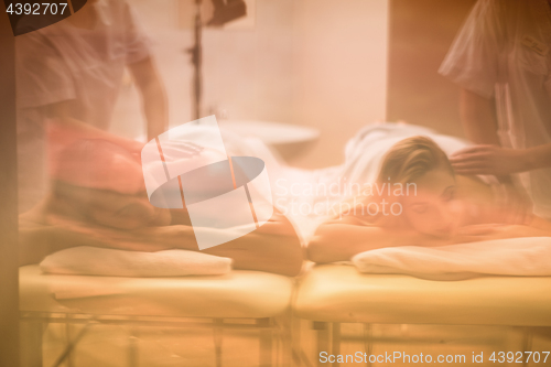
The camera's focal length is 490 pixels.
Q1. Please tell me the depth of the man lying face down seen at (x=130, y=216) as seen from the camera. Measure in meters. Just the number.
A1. 1.23

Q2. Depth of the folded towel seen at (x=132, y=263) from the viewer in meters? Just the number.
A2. 1.22

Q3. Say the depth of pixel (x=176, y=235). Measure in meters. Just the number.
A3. 1.22

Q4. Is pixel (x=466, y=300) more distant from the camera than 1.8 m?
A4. no

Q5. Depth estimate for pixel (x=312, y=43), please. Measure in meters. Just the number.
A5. 1.19

